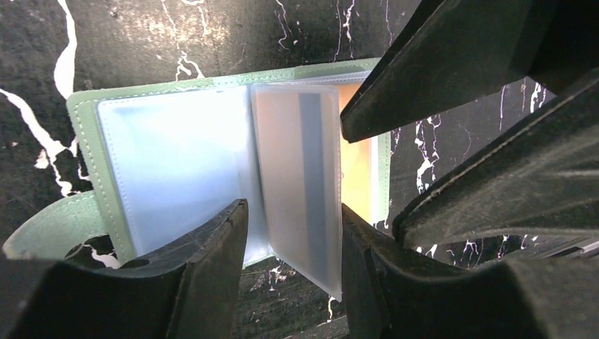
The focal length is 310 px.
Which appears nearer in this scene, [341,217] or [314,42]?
[341,217]

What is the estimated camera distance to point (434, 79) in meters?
0.106

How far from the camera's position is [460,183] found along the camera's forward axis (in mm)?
71

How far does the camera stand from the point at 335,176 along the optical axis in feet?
0.387

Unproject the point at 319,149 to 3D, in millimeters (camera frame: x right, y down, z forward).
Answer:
(10, -9, 120)

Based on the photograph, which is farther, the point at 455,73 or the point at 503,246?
the point at 503,246

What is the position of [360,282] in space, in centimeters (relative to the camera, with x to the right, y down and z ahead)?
(2.0, 3.3, 9.1)

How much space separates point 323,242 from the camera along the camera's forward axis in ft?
0.439

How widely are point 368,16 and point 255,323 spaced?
0.196m

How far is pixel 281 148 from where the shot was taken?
140mm

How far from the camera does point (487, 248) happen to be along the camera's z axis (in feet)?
0.943

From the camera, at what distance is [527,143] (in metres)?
0.063

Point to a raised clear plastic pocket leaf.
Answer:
(297, 162)

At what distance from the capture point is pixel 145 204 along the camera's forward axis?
5.44 inches

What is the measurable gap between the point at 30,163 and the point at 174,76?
0.068 meters

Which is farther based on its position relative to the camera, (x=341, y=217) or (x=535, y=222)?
(x=341, y=217)

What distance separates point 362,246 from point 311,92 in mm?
59

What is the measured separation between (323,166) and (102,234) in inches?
4.21
